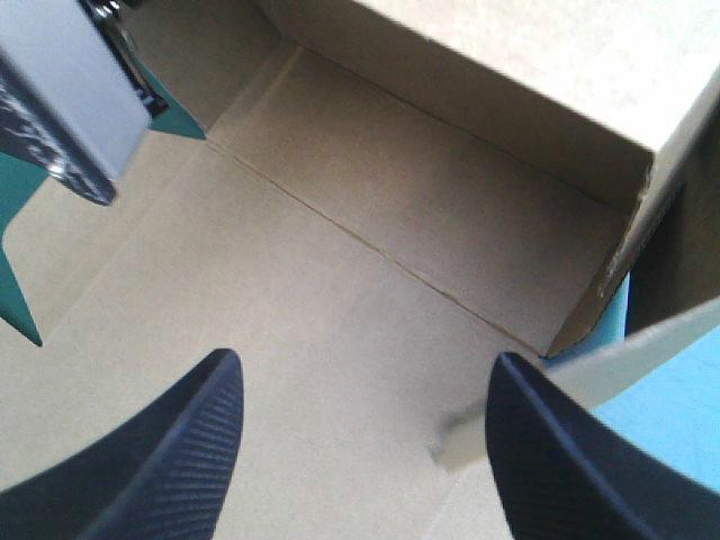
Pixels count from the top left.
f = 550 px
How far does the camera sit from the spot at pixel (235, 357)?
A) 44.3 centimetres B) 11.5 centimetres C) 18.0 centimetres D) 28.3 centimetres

B

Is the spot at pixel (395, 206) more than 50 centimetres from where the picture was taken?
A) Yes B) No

B

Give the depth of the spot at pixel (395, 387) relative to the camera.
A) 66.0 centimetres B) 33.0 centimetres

B

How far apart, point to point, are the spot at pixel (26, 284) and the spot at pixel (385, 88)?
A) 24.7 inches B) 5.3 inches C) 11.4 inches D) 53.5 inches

C

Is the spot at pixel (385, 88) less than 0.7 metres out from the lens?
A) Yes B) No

A

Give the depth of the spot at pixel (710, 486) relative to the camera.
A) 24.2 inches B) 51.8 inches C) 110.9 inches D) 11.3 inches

D

